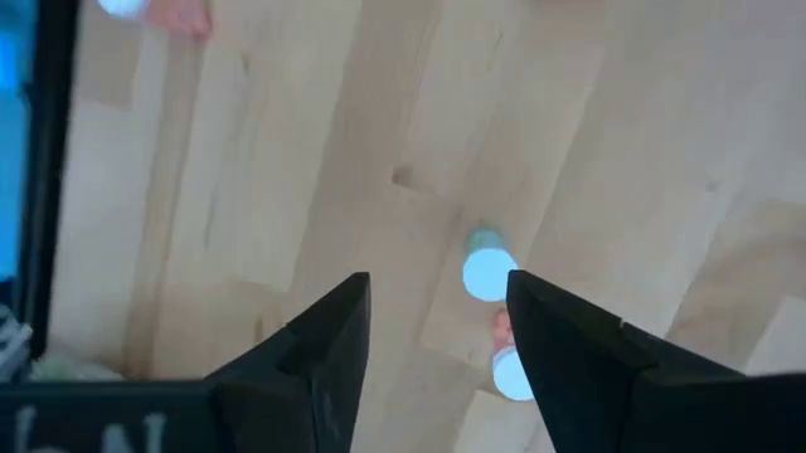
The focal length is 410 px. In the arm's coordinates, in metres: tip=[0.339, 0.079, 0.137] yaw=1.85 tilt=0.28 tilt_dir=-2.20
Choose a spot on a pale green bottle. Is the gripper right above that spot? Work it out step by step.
Pale green bottle: at (486, 269)
Going straight down, the gripper lands at: (462, 222)
Error right in the picture ≈ 0.015 m
Error up in the picture ≈ -0.015 m
Picture right, in the arm's axes = (cos(yaw), sin(yaw)) = (cos(1.85), sin(1.85)) = (-0.276, 0.961)
Picture up, in the arm's axes = (-sin(yaw), cos(yaw)) = (-0.961, -0.276)
Move = error right × picture right + error up × picture up = 0.015 × (-0.276, 0.961) + (-0.015) × (-0.961, -0.276) = (0.010, 0.019) m
Goal = tip + move = (0.339, 0.079) + (0.010, 0.019) = (0.349, 0.098) m
Length of the move = √(0.010² + 0.019²) = 0.021 m
Lined up (within 0.02 m)? 0.021 ≥ 0.02, so no
